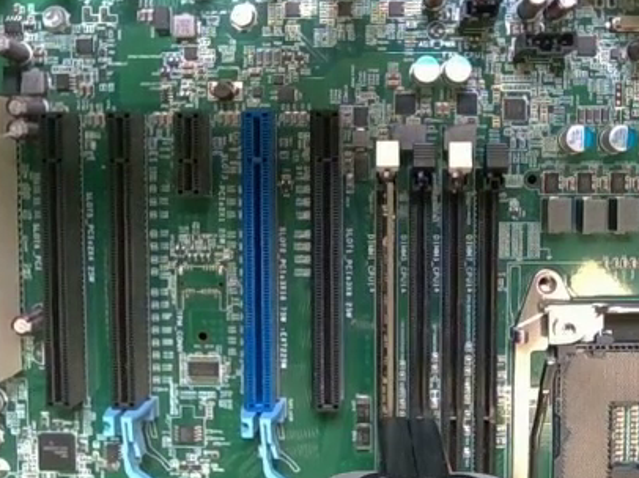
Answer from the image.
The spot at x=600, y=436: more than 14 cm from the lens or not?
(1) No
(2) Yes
(2) Yes
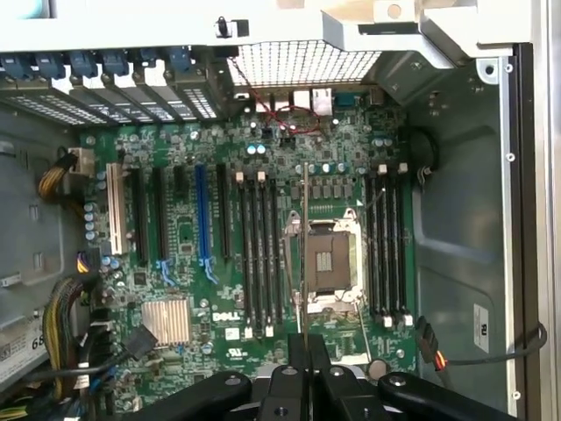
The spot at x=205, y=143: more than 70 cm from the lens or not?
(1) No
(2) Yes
(1) No
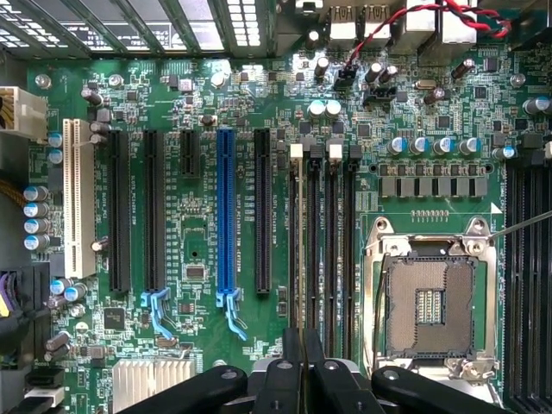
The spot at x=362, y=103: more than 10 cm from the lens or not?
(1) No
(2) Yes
(2) Yes
